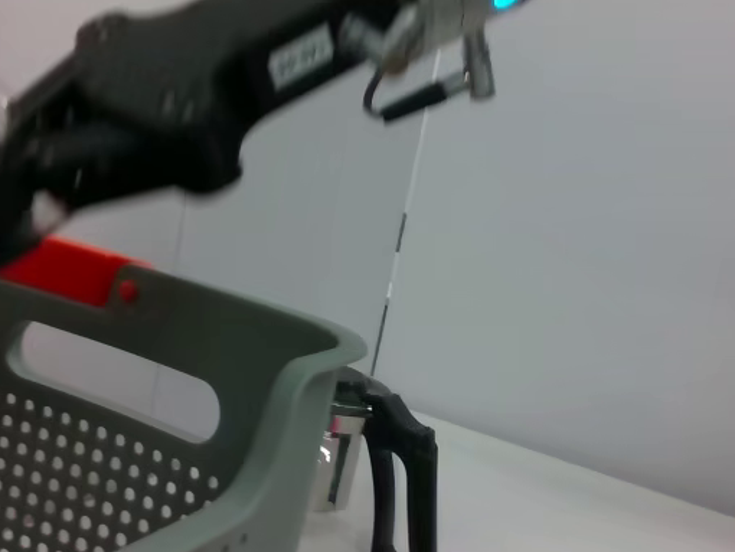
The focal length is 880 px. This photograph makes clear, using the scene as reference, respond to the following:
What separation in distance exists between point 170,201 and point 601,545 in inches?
16.29

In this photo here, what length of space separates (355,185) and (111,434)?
470 mm

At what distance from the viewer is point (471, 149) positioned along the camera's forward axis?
2.908 ft

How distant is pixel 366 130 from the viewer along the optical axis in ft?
2.610

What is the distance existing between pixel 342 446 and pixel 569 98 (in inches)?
18.64

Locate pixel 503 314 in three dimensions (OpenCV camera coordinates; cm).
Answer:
(13.8, 3.9, 88.9)

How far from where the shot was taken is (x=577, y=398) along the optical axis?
2.850ft

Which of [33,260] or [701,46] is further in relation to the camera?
[701,46]

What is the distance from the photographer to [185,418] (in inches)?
24.91

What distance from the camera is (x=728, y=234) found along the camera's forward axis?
2.642ft

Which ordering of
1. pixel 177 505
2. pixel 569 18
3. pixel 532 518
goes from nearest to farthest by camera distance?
1. pixel 177 505
2. pixel 532 518
3. pixel 569 18

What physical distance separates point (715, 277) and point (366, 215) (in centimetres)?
32.3

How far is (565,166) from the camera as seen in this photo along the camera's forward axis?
853 mm

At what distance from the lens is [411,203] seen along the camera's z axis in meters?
0.915

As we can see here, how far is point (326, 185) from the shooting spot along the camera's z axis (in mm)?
752

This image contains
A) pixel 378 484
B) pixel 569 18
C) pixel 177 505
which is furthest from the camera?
pixel 569 18

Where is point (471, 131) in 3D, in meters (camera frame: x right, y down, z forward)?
(0.104, -0.144, 0.885)

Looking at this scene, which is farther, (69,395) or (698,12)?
(698,12)

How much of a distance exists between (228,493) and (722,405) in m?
0.691

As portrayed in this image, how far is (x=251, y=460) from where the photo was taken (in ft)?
0.788

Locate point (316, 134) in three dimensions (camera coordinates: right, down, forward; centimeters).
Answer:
(-4.2, -11.5, 71.9)

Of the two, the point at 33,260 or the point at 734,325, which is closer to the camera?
the point at 33,260
